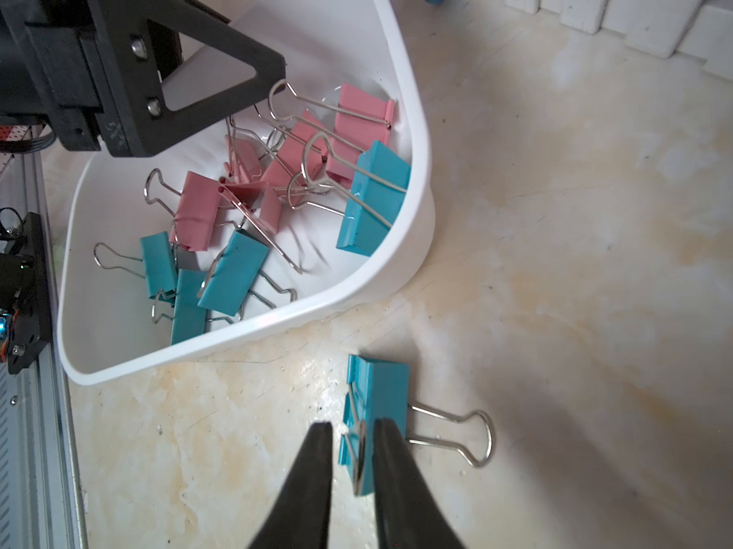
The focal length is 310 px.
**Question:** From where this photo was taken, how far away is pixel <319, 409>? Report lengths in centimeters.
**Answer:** 17.3 cm

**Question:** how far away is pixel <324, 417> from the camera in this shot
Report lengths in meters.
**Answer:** 0.171 m

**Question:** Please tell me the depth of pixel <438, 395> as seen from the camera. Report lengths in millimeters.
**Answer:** 150 mm

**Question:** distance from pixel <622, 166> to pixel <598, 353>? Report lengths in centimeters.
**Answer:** 7.6 cm

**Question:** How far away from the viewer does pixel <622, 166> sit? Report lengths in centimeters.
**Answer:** 13.8 cm

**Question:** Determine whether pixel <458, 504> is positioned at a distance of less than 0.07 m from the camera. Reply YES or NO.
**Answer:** NO

